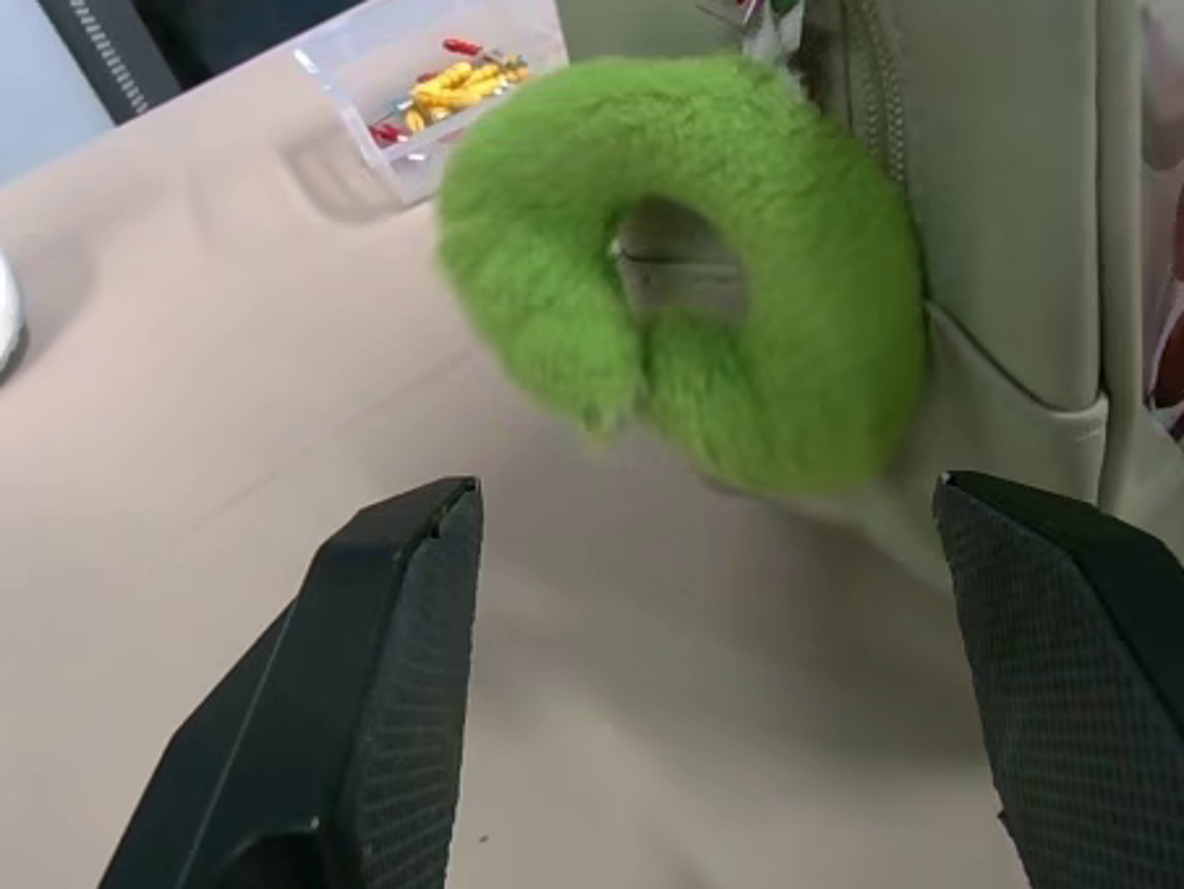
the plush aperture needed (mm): 65
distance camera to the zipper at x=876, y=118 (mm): 120
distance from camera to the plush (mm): 129
